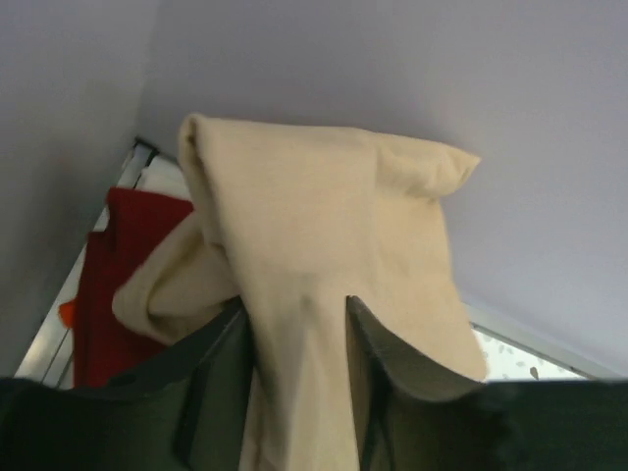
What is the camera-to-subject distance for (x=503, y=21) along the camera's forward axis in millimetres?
180

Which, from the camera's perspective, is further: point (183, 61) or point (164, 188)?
point (164, 188)

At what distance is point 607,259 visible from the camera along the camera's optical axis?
1.105 feet

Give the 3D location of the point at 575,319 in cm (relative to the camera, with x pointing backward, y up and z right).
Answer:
(-46.5, -9.9, 31.4)

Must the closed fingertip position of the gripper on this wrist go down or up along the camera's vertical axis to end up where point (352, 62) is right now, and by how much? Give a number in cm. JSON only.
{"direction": "up", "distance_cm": 12.5}

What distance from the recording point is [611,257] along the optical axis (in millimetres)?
332

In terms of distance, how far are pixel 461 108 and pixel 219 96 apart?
0.524 ft

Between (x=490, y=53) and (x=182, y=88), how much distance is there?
0.195 meters

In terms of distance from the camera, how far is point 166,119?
0.967 ft

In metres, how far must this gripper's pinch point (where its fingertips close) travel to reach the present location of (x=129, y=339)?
0.130

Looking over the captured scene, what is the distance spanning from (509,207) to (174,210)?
0.833ft

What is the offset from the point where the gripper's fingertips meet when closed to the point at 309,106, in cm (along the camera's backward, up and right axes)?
(-10.6, 11.2, 0.1)

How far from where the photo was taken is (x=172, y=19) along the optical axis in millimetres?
216

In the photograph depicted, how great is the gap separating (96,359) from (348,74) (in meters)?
0.220

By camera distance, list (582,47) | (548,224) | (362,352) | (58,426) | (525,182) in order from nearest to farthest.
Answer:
1. (58,426)
2. (362,352)
3. (582,47)
4. (525,182)
5. (548,224)

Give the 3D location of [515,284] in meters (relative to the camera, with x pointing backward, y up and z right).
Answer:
(-0.417, -0.050, 0.214)

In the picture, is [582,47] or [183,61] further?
[183,61]

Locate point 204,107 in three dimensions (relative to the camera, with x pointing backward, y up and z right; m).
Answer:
(-0.276, 0.095, -0.084)

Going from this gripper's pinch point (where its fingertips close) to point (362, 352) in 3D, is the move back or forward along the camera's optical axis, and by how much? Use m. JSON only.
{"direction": "back", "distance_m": 0.060}

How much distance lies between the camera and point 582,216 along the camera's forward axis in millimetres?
292

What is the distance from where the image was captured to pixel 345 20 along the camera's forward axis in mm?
196

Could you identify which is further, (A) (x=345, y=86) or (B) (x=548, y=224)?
(B) (x=548, y=224)

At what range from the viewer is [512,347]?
1.627 feet

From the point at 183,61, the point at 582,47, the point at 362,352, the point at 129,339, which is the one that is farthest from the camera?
the point at 183,61

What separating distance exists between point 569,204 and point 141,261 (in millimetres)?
303

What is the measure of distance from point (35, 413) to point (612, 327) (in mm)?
585

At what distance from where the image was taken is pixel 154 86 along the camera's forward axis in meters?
0.267
